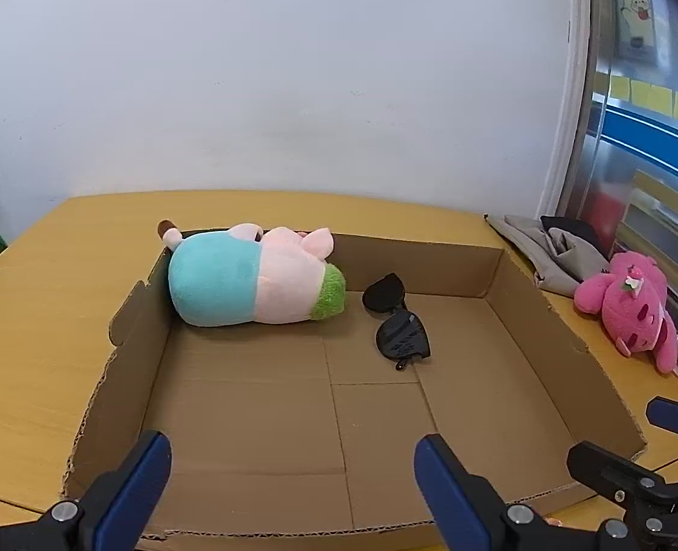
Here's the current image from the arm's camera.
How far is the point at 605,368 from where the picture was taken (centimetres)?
42.8 centimetres.

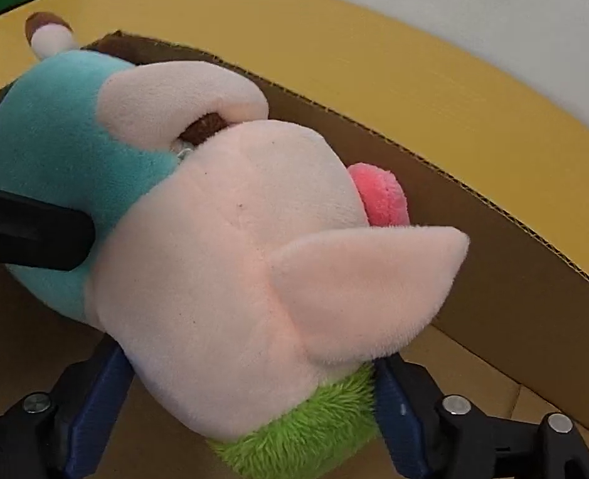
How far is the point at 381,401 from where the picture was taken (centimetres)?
9.3 centimetres.

